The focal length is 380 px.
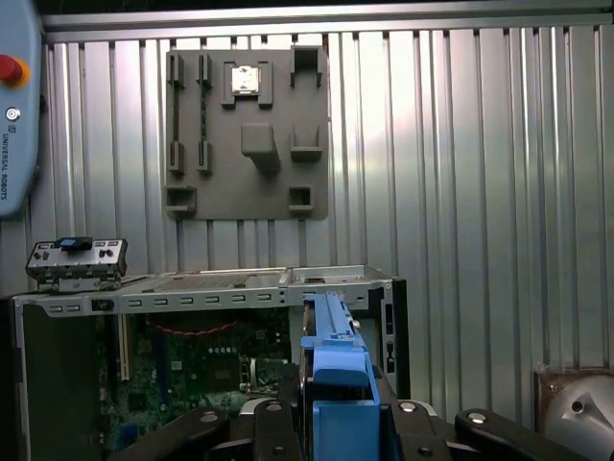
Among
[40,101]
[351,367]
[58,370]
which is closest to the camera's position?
[351,367]

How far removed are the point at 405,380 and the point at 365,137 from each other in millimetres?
304

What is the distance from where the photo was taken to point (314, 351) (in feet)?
0.443

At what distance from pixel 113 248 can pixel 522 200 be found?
1.617ft

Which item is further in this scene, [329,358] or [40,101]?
[40,101]

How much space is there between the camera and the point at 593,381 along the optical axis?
18.80 inches

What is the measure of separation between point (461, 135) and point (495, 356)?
29.5 centimetres

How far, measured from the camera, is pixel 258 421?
0.331 ft

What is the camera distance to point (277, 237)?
0.492 meters

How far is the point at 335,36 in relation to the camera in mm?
493

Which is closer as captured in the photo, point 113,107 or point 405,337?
point 405,337

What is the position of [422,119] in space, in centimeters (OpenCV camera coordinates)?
(15.1, -15.2, 49.5)

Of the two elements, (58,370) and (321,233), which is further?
(321,233)

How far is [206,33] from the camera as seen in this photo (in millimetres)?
490

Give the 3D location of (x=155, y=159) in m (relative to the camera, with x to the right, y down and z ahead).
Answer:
(-0.197, -0.098, 0.492)

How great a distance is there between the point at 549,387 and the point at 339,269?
316 millimetres

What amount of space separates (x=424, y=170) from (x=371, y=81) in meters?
0.136

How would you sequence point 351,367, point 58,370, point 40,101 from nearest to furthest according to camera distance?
point 351,367 → point 58,370 → point 40,101

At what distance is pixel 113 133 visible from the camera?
0.491 meters

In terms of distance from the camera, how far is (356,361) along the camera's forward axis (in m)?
0.124

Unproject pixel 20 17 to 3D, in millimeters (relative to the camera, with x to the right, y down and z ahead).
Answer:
(-345, -262, 454)

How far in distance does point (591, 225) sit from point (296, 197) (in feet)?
1.290

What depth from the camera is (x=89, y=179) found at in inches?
19.35
